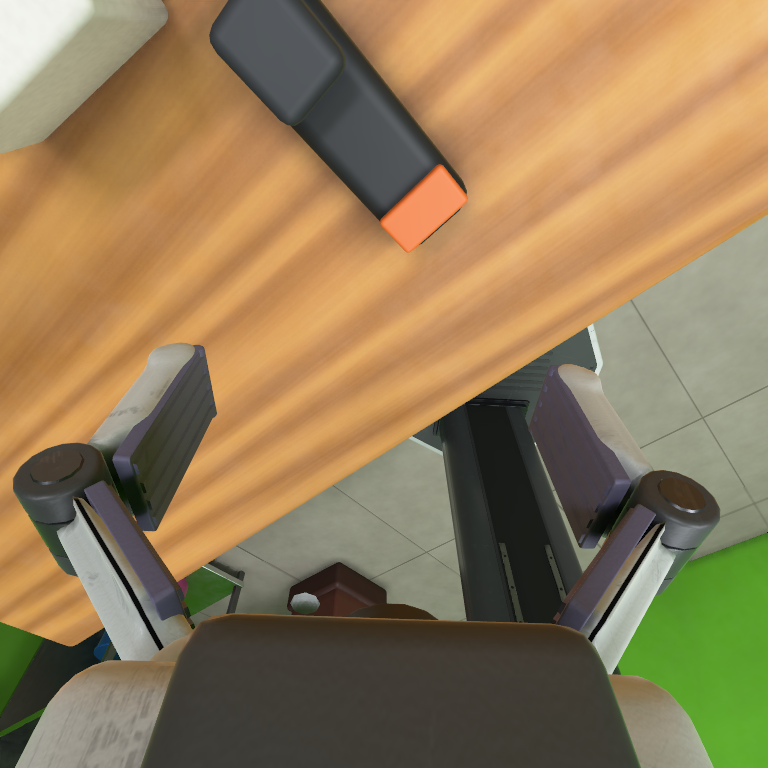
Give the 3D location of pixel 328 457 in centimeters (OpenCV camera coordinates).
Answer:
(-5.5, 7.3, 46.0)

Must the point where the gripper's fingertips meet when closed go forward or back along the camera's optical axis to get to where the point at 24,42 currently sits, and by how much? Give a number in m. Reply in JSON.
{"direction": "forward", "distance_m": 0.053}

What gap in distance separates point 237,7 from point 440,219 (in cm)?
14.3

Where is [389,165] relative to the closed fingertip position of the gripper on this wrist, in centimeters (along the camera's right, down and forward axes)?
(0.5, -13.0, 13.6)

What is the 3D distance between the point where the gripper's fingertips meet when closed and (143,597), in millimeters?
81

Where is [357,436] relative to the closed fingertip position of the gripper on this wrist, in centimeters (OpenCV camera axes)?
(-2.3, 4.9, 30.7)

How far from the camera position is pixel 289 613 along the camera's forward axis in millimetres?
2379

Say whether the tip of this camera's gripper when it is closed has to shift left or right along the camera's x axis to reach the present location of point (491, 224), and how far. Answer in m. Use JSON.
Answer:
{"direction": "right", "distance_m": 0.077}

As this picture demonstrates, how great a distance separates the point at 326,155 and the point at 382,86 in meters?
0.047

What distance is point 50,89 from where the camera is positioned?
22.3cm

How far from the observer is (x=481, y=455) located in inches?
41.29

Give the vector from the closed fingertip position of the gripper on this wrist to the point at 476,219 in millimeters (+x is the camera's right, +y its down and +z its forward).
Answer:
(66, -115, 184)

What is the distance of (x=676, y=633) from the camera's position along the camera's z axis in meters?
1.964

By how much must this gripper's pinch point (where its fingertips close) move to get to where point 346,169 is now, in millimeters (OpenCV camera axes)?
(-20, -129, 138)

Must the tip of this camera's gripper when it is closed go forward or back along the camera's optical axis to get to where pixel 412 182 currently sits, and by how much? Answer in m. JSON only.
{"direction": "forward", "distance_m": 0.141}

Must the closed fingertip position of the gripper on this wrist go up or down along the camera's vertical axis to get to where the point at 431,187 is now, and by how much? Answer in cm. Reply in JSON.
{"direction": "up", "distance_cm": 11.7}

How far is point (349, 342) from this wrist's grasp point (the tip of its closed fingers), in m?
0.248

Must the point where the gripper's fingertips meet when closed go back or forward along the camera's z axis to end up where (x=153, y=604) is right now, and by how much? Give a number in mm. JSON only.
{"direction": "back", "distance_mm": 66}

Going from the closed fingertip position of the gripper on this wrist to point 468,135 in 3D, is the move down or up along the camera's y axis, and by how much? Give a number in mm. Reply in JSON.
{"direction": "up", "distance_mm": 157}
